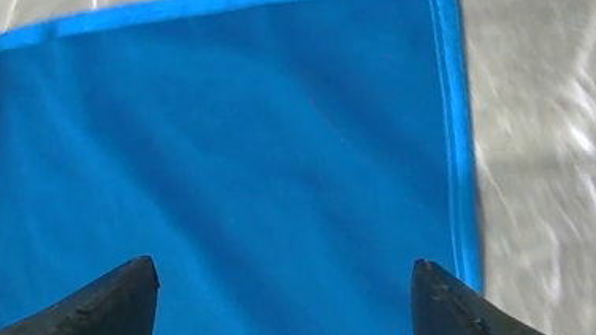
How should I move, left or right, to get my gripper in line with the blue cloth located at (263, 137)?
left
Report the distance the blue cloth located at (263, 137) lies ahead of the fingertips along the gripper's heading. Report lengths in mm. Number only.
92
